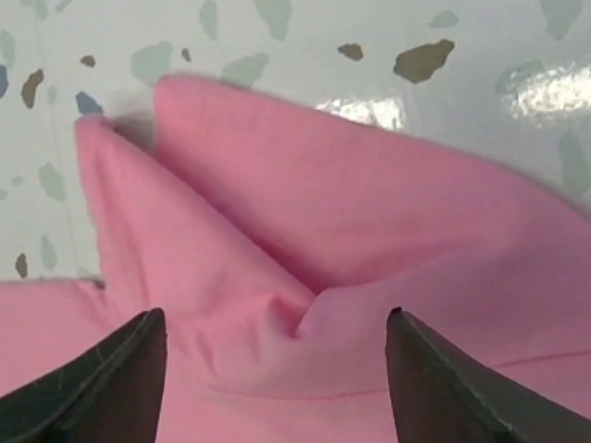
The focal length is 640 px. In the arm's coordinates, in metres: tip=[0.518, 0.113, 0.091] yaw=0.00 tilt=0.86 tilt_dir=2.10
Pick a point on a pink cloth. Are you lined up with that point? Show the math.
Pink cloth: at (276, 223)
Spot straight below the gripper: (366, 280)
Offset right in the image ≈ -0.042 m
Offset up in the image ≈ 0.013 m
Image right, in the arm's axes = (cos(yaw), sin(yaw)) = (cos(0.00), sin(0.00)) = (1.000, 0.000)
Image up, in the arm's axes = (-sin(yaw), cos(yaw)) = (0.000, 1.000)
Move = offset right × image right + offset up × image up = -0.042 × (1.000, 0.000) + 0.013 × (0.000, 1.000) = (-0.042, 0.013) m
Goal = tip + move = (0.518, 0.113) + (-0.042, 0.013) = (0.476, 0.126) m
Length of the move = √((-0.042)² + 0.013²) = 0.044 m
Lined up (within 0.02 m)? 0.044 ≥ 0.02, so no
